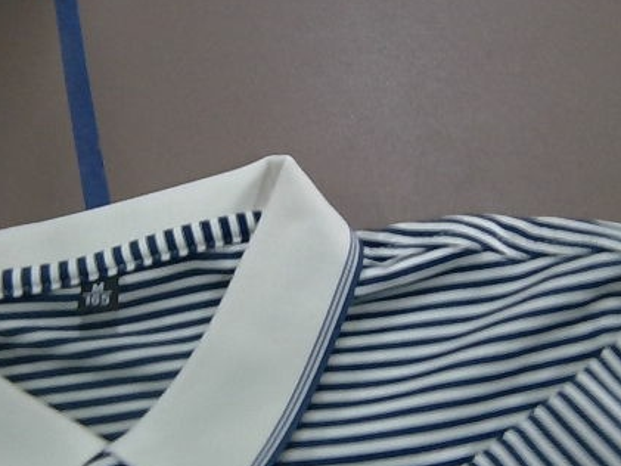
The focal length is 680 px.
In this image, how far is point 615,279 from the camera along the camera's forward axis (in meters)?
0.242

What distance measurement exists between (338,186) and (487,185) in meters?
0.058

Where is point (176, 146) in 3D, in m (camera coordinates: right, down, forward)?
(-0.055, -0.035, 0.277)

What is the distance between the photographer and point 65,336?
0.241 metres

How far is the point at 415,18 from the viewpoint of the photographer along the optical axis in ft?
0.980

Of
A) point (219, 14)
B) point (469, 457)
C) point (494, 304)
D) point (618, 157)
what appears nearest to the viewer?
point (469, 457)

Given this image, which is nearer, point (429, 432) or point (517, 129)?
point (429, 432)

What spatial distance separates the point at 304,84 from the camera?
0.287 metres

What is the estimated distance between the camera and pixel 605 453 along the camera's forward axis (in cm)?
22.0

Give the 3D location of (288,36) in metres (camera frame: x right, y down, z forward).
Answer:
(-0.010, -0.085, 0.296)

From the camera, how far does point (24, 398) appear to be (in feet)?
0.754

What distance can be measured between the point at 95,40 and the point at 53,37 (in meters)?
0.019

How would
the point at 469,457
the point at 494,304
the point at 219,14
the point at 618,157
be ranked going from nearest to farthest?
the point at 469,457 → the point at 494,304 → the point at 618,157 → the point at 219,14

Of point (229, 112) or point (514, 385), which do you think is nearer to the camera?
point (514, 385)

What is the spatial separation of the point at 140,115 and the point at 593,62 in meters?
0.190

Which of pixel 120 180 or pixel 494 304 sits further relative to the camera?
pixel 120 180

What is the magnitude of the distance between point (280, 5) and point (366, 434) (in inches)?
7.36

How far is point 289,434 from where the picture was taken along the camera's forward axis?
0.738ft

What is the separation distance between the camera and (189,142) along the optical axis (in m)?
0.278

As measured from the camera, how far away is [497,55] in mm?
290

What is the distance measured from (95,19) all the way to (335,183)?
0.437ft

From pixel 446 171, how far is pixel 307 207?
6.2 cm

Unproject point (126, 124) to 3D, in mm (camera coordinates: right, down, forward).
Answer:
(-76, -45, 281)
